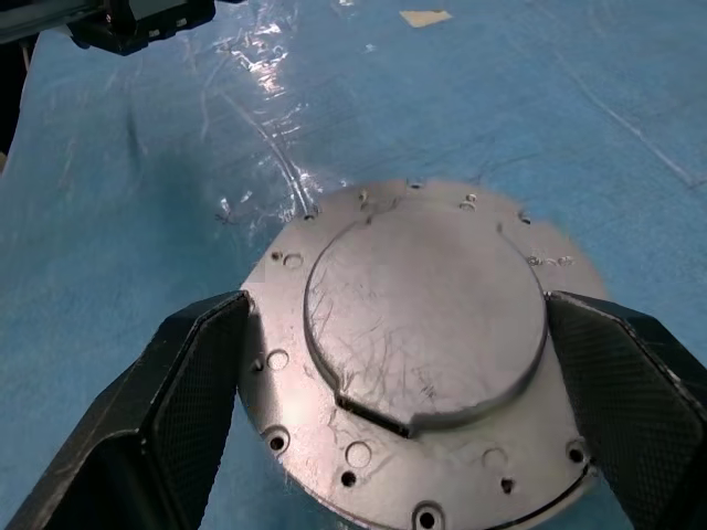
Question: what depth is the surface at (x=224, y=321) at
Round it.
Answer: 0.09 m

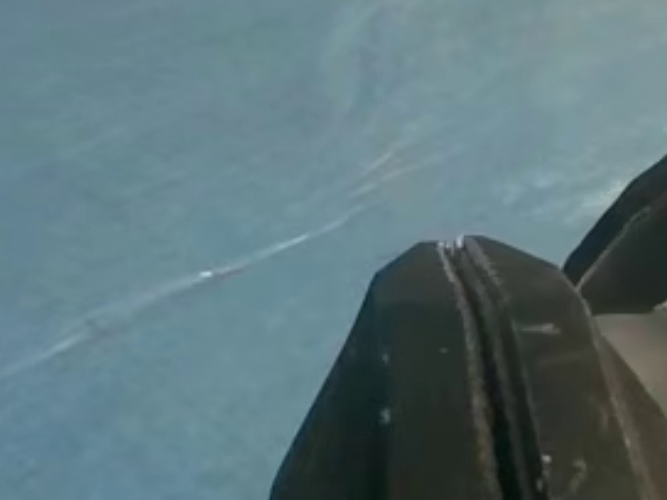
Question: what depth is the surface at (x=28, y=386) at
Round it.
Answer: 0.22 m

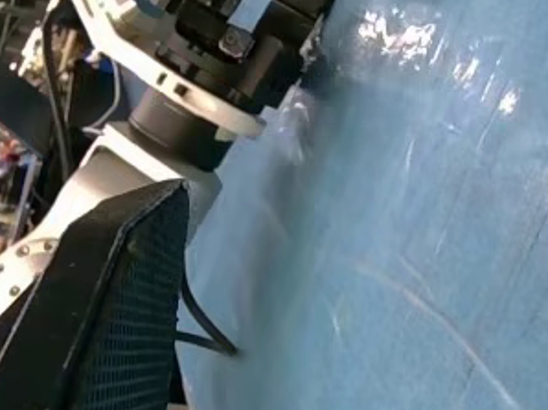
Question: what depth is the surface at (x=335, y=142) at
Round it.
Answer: 0.29 m

